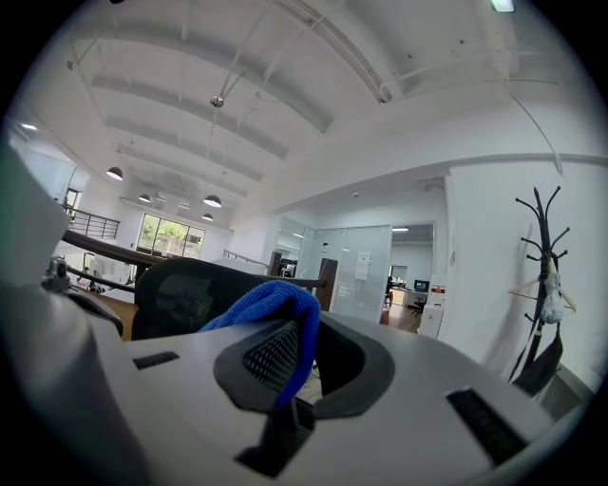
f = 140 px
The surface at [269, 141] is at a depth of 3.04m.
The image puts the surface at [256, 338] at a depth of 0.06m.
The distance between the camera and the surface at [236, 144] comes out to 3.03m.
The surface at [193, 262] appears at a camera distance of 0.25m.
